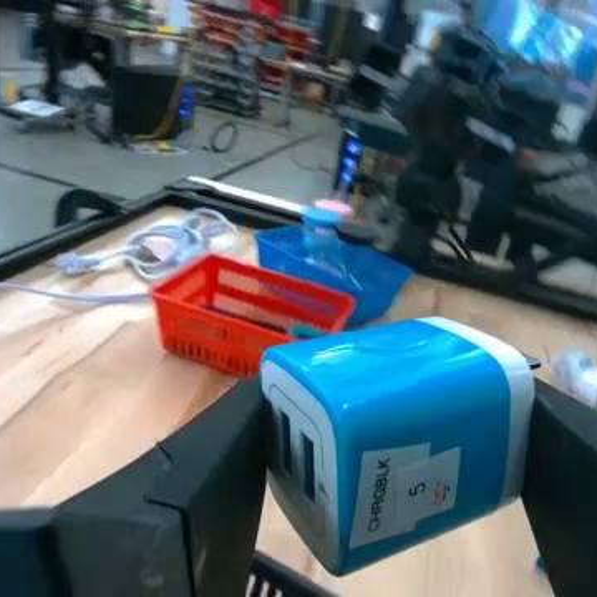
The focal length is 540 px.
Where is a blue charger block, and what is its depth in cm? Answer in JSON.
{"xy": [398, 397], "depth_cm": 8.1}
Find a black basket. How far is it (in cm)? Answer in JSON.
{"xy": [269, 571], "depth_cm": 23.6}
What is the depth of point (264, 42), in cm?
494.7
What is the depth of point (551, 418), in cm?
8.6
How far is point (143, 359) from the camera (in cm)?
43.9
